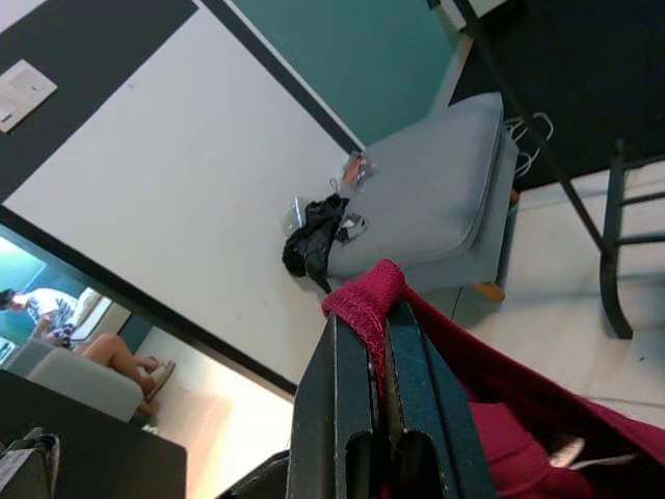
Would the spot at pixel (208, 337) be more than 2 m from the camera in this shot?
no
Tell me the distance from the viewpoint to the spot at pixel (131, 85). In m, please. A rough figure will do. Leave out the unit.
1.06
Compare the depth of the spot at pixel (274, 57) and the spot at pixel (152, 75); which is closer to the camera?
spot at pixel (152, 75)
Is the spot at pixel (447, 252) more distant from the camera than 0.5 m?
yes
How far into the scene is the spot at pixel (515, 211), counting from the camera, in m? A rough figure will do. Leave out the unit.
1.25
